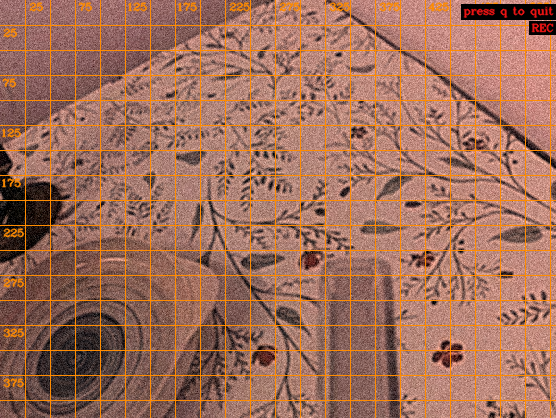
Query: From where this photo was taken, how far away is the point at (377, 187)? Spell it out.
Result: Forty-four centimetres
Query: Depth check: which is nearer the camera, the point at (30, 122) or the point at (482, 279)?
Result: The point at (482, 279)
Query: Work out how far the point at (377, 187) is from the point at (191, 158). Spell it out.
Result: Seventeen centimetres
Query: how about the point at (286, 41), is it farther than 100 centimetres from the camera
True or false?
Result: False
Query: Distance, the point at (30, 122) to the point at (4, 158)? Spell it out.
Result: Twenty-six centimetres
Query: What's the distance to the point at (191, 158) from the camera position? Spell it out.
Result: Fifty-four centimetres
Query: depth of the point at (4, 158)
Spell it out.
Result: Fifty-one centimetres
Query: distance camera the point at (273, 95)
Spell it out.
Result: Fifty-six centimetres
